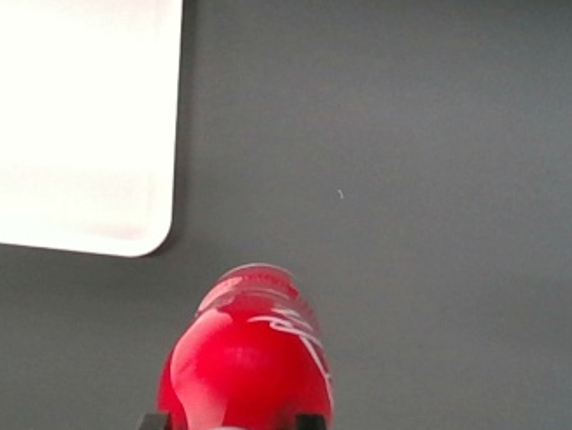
**What distance separates the surface at (169, 44) from the bottle at (244, 376)? Measure in metres. Reply in plain English.**
A straight line from the surface at (169, 44) to the bottle at (244, 376) would be 0.380 metres long.

**Could you work out the distance between the surface at (7, 336) and the surface at (251, 79)? Measure in metres. Reply in plain English.**
The Euclidean distance from the surface at (7, 336) to the surface at (251, 79) measures 0.297 metres.

**Estimate how far from the lens the surface at (258, 173) is. Measure in metres. Reply in plain English.**
The camera sees the surface at (258, 173) at a depth of 0.515 metres.

**what is distance of the bottle at (244, 376) to the camera
Measure in metres. Reply in plain English.**
Along the camera's viewing axis, the bottle at (244, 376) is 0.159 metres out.

**Find the depth of the surface at (7, 336). Measure in metres. Reply in plain English.**
Looking through the camera, the surface at (7, 336) is about 0.556 metres away.

**Work out how far the surface at (204, 221) is from the camera's viewpoint. Measure in metres. Reply in plain English.**
The surface at (204, 221) is at a depth of 0.526 metres.

**Estimate the distance from the camera to the surface at (355, 82). Measure in metres. Reply in plain English.**
The z-distance from the camera to the surface at (355, 82) is 0.496 metres.

**Is it more than 1.1 metres from the camera to the surface at (99, 181)? Answer yes or no.**
no

